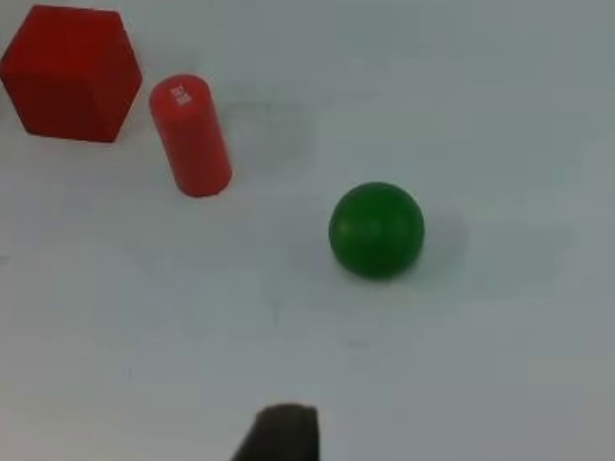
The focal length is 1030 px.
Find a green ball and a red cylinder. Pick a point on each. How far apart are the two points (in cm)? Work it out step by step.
Green ball: at (376, 224), depth: about 45.3 cm
Red cylinder: at (182, 102), depth: about 47.3 cm
Offset in the image plane: about 10.5 cm
Depth offset = 47.3 - 45.3 = 2.0 cm
Straight-line distance = sqrt(offset in the image plane^2 + depth offset^2) = sqrt(10.5^2 + 2.0^2) = 10.7 cm
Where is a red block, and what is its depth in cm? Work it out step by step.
Position in the image: (68, 68)
Opposite edges: (64, 137), (75, 9)
Apparent size = sqrt((75 - 64)^2 + (137 - 9)^2) = 128 px
Physical size: about 6.7 cm
Distance from the camera = focal length * physical size / apparent size = 1030 * 6.7 / 128 = 53.9 cm
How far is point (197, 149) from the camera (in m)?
0.489
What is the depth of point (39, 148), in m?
0.545
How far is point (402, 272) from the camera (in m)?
0.477
